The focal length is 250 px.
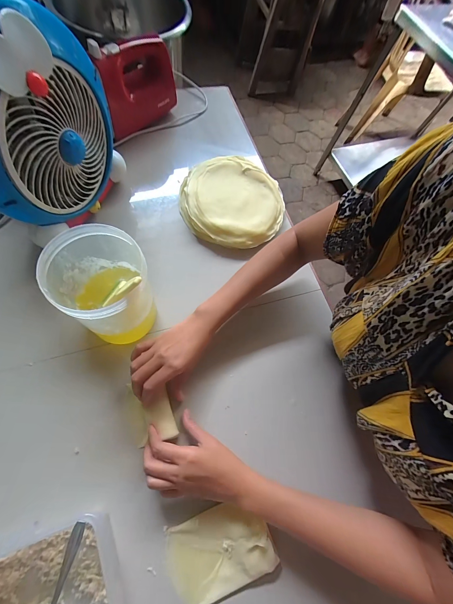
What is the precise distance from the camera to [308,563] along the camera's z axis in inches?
12.77

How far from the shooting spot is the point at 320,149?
1830 mm

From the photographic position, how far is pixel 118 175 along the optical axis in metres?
0.508

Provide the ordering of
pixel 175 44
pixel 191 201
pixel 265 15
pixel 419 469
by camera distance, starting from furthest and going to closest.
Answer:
pixel 265 15
pixel 175 44
pixel 191 201
pixel 419 469

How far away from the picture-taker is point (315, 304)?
480 millimetres

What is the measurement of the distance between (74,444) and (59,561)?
12.4cm

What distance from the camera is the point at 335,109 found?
1959 mm

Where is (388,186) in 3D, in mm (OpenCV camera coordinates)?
(153, -109, 248)

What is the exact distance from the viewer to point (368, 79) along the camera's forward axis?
4.356 ft

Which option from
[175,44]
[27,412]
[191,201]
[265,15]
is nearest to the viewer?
[27,412]

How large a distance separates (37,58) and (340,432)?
2.085 ft

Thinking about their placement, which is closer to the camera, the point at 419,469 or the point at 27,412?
the point at 419,469

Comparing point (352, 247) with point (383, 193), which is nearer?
point (383, 193)

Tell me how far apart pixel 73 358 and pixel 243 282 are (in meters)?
0.285

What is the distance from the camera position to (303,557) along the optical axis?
326 millimetres

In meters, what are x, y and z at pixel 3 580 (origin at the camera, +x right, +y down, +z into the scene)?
(-0.253, 0.316, 0.274)

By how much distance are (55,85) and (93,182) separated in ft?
0.445

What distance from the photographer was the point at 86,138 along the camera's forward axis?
1.257 ft

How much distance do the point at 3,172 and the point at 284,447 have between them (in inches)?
20.58

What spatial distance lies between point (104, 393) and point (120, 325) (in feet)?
0.421

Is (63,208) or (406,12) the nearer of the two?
(63,208)

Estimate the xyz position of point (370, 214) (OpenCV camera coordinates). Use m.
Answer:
(0.149, -0.091, 0.271)

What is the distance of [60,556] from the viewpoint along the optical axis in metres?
0.292
